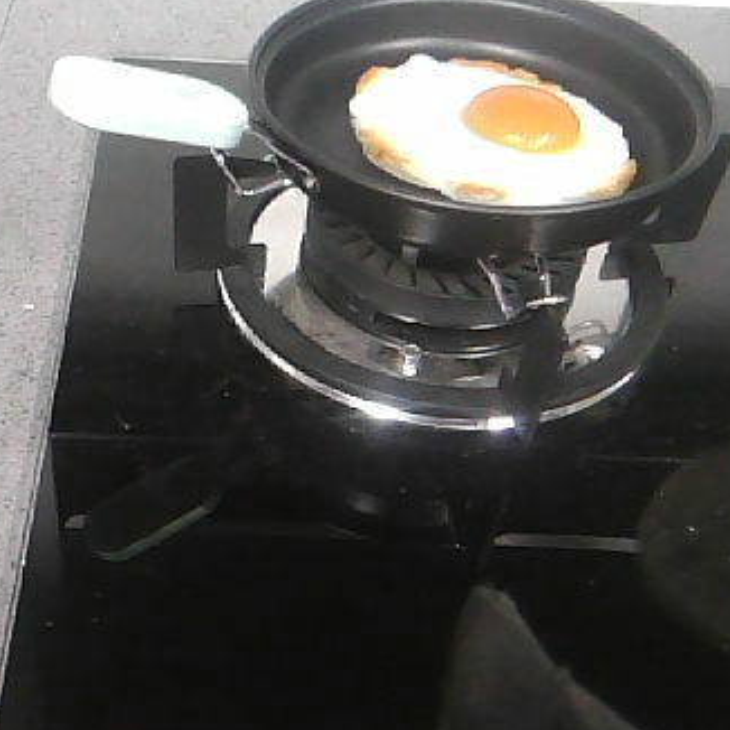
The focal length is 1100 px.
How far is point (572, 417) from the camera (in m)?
0.404
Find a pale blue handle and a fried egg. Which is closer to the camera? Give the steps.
Pale blue handle: at (148, 99), depth ≈ 33.1 cm
Fried egg: at (493, 128), depth ≈ 39.5 cm
Comparison: 33.1 < 39.5
Closer to the camera: pale blue handle
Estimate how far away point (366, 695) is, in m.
0.324
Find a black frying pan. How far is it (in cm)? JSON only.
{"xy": [401, 200], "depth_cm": 34.1}
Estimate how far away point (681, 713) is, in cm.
32.3
